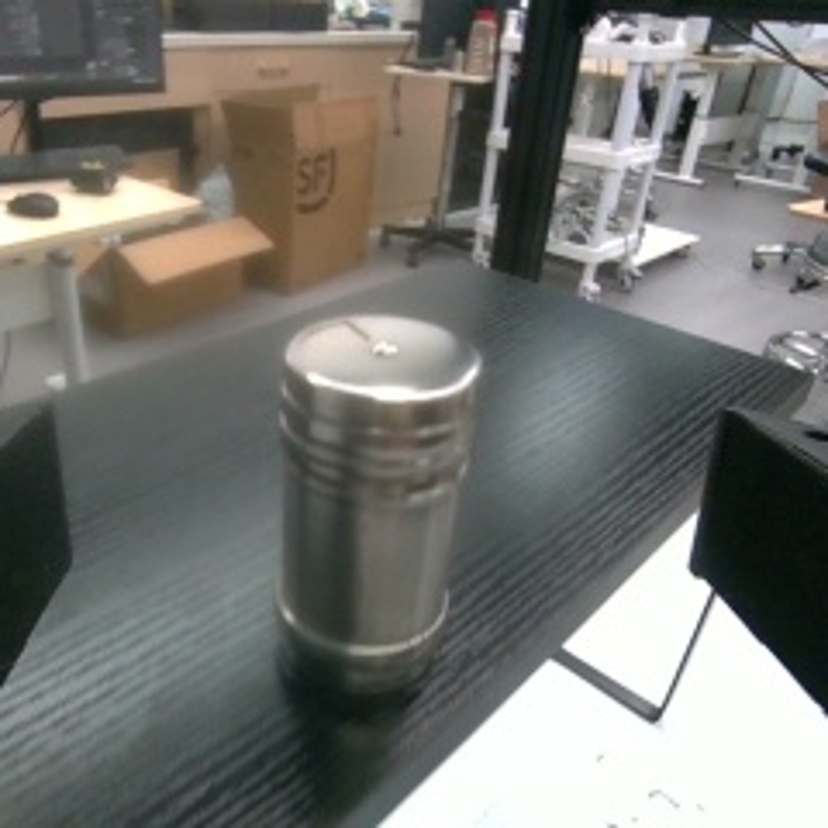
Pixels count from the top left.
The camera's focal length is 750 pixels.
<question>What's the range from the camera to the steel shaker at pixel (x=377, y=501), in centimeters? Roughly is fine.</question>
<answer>The steel shaker at pixel (x=377, y=501) sits 14cm from the camera.</answer>
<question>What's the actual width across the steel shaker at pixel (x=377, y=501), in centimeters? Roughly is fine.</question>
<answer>The width of the steel shaker at pixel (x=377, y=501) is 3cm.</answer>
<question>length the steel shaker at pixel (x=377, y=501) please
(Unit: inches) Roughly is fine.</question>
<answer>The estimate for the length of the steel shaker at pixel (x=377, y=501) is 3in.</answer>
